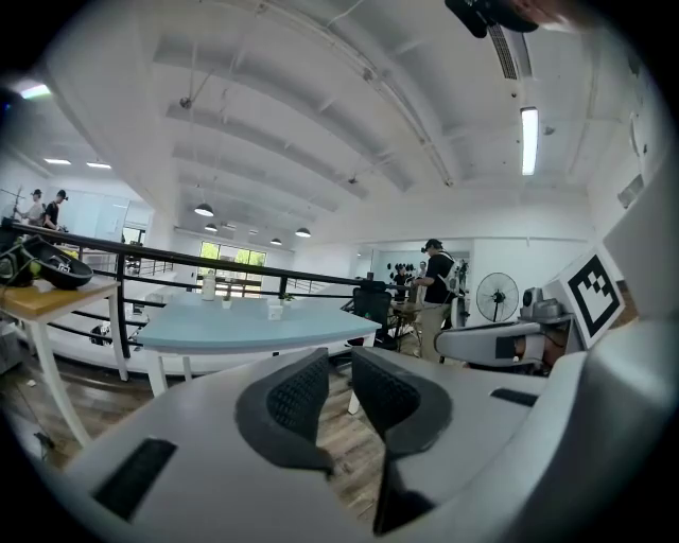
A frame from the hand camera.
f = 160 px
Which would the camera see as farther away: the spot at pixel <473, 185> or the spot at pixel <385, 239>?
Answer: The spot at pixel <385, 239>
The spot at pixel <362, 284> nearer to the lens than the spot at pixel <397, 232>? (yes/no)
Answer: Yes
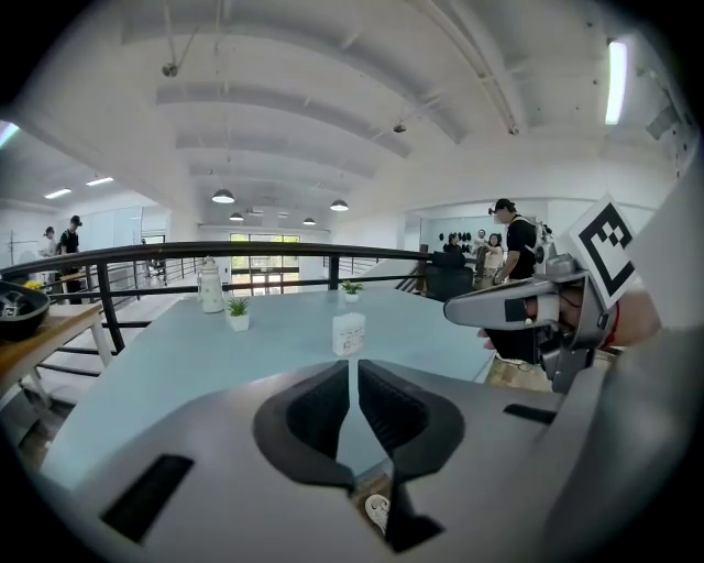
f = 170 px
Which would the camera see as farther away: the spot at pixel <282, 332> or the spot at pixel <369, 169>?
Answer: The spot at pixel <369, 169>
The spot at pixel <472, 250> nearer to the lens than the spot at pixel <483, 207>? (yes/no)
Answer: No
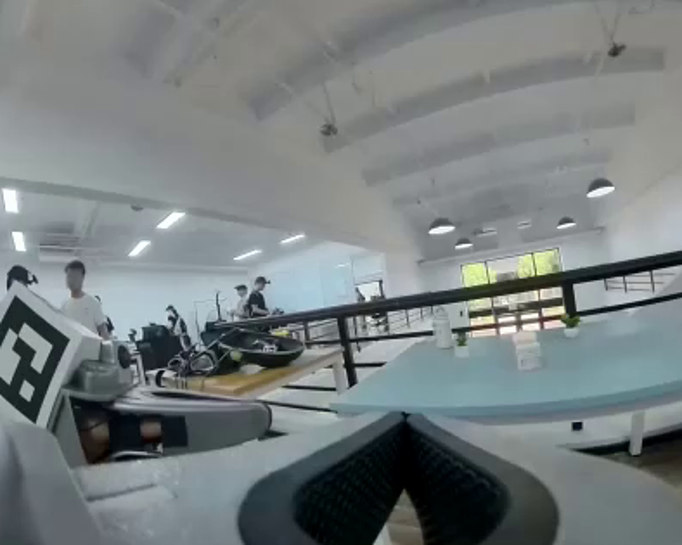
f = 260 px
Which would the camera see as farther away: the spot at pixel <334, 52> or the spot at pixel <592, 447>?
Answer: The spot at pixel <334, 52>
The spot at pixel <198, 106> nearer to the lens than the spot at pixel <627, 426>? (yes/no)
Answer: No
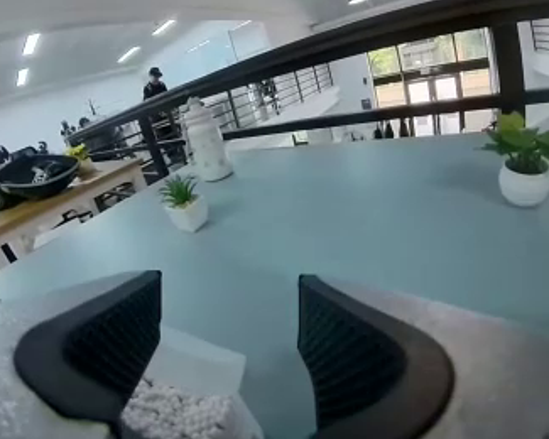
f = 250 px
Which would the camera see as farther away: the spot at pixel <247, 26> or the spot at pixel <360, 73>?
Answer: The spot at pixel <360, 73>
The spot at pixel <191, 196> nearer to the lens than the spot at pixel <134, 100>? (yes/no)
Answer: Yes
